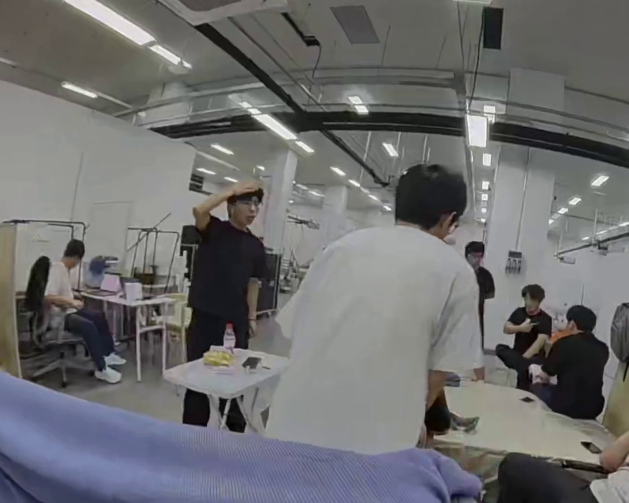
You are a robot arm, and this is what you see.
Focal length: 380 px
- point-to-point distance the surface at x=470, y=434–the surface at x=245, y=309 (meters): 1.47
- Euclidean the surface at x=358, y=159–the surface at x=415, y=84 (meters): 2.29
- the surface at x=586, y=350 depth (from camera) (meters): 1.91
- the surface at x=331, y=187 to the surface at x=586, y=350 straight line (meters): 6.76
- viewer distance to the surface at x=470, y=434 (meters): 1.61
